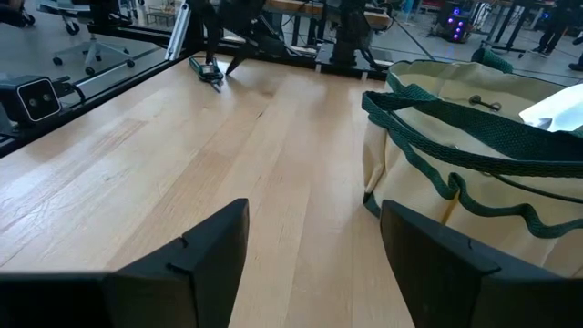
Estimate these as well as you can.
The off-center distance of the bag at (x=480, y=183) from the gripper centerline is 11 centimetres right.
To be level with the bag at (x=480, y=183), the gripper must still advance 7 centimetres.
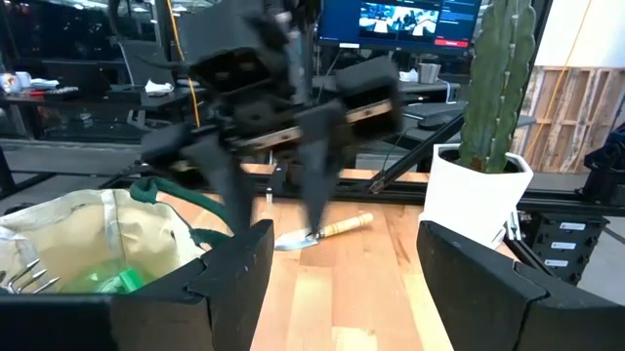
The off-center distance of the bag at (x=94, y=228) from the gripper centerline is 21 centimetres left.
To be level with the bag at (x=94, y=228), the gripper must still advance 15 centimetres.
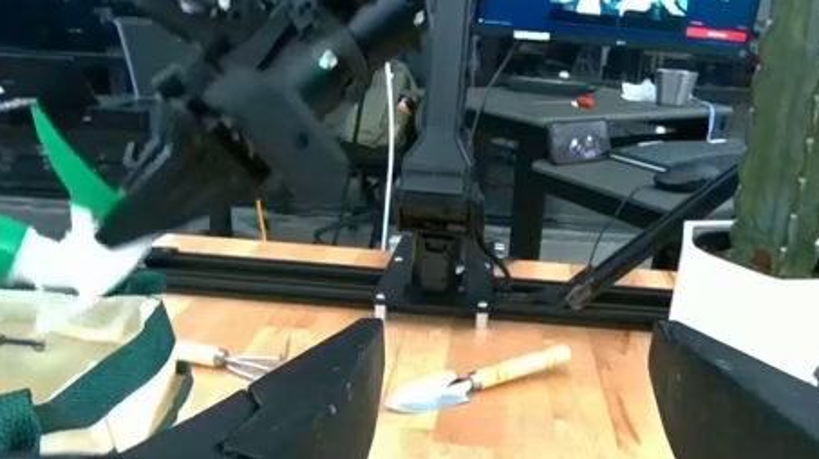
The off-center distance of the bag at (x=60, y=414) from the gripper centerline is 17 centimetres left.
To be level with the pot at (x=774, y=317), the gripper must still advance 30 centimetres.
